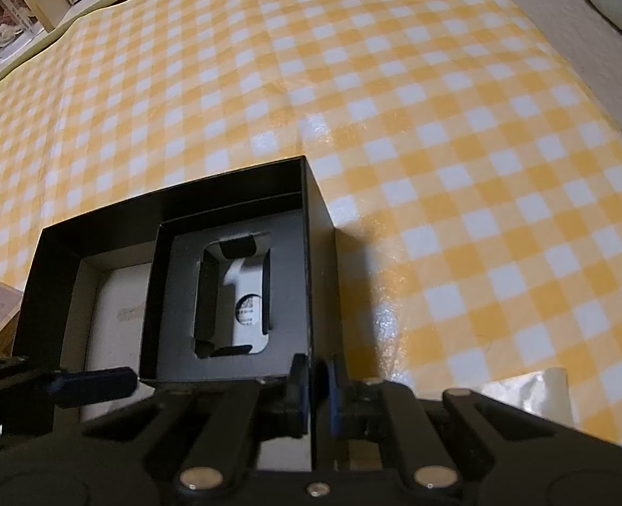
What's the distance to the point at (615, 342) from the camera position? No need to be exact. -> 17 centimetres
I need to know which is nearer the camera, the point at (301, 254) or the point at (497, 96). -> the point at (301, 254)
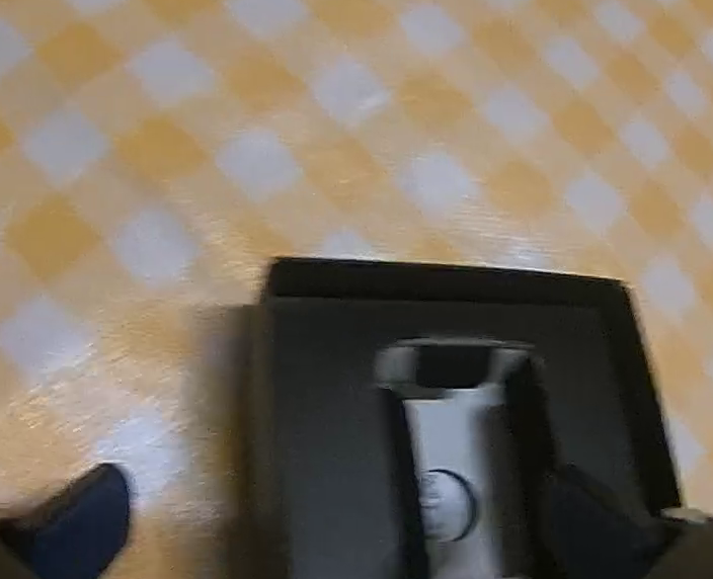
What's the distance to the point at (407, 125) from the camera position? No need to be exact. -> 24 centimetres
I need to know which is nearer the camera, the point at (695, 455) or the point at (706, 115). -> the point at (695, 455)
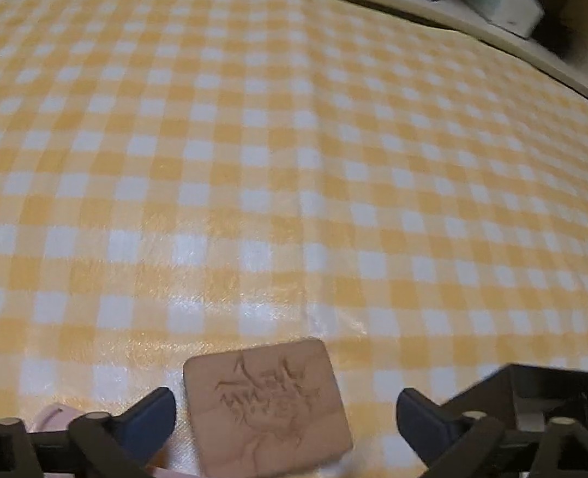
What's the distance to the point at (380, 138) from the camera position? No need to be exact. -> 33 centimetres
I need to know which is nearer the camera, the point at (351, 391) or the point at (442, 438). -> the point at (442, 438)
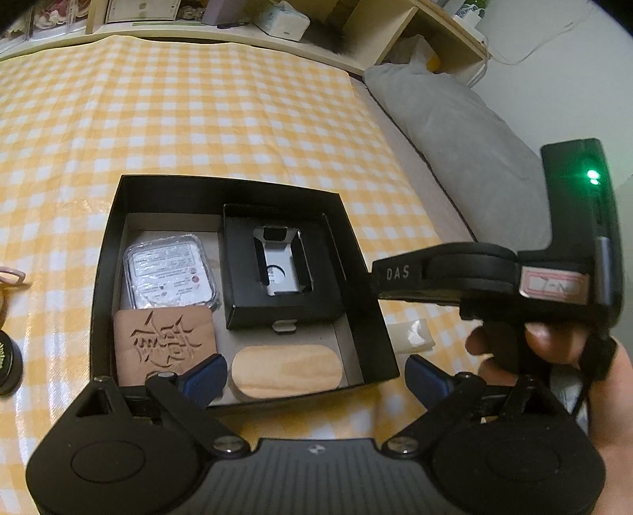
What's the distance to the point at (369, 218) from the camera position? No need to be exact. -> 38 centimetres
I need to know which is nearer the camera, the point at (126, 313) or the point at (476, 477). -> the point at (476, 477)
